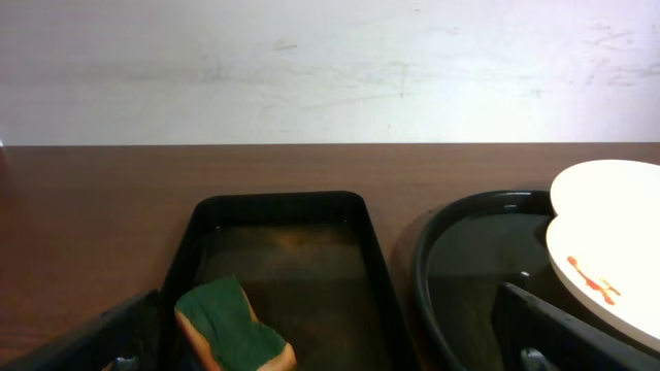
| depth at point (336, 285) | 0.32 m |
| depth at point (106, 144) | 0.61 m |
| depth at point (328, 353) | 0.26 m |
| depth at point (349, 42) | 0.55 m |
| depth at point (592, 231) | 0.36 m |
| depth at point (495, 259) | 0.35 m |
